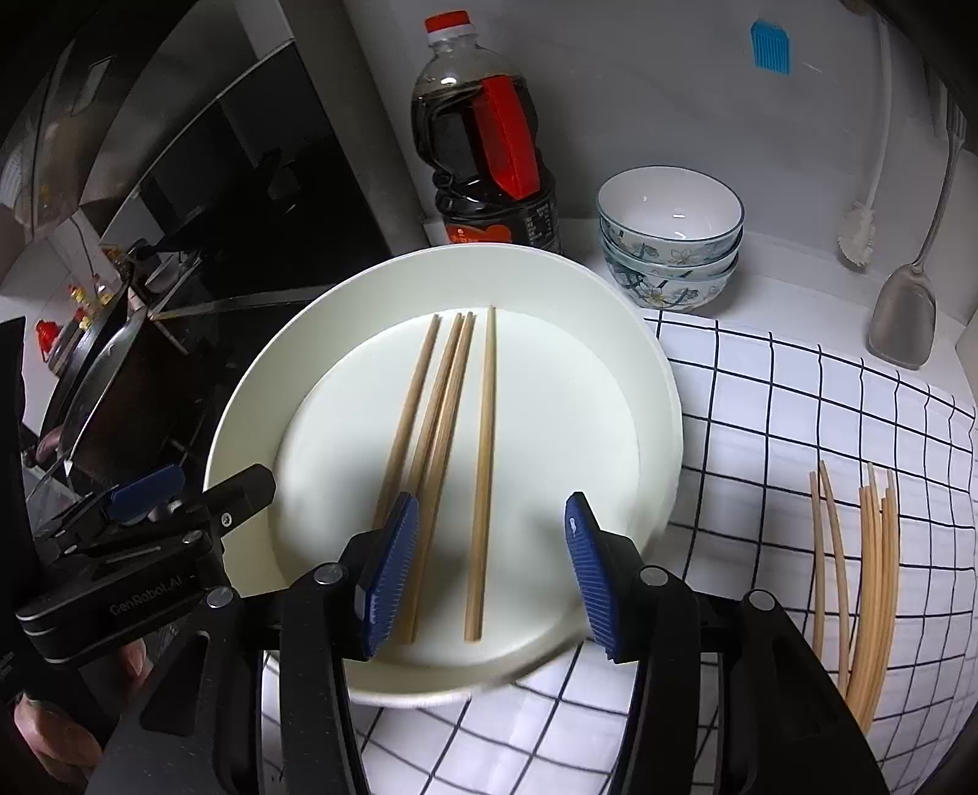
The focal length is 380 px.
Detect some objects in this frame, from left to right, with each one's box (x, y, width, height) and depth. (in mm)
blue silicone brush: [340, 492, 79, 167]; 82 mm
wooden chopstick: [372, 314, 68, 214]; 231 mm
wooden chopstick: [397, 312, 78, 331]; 222 mm
wooden chopstick: [405, 313, 58, 183]; 251 mm
soy sauce bottle: [411, 10, 149, 242]; 198 mm
patterned ceramic bowl: [597, 166, 147, 99]; 246 mm
patterned ceramic bowl: [600, 218, 143, 61]; 216 mm
patterned ceramic bowl: [602, 238, 136, 74]; 241 mm

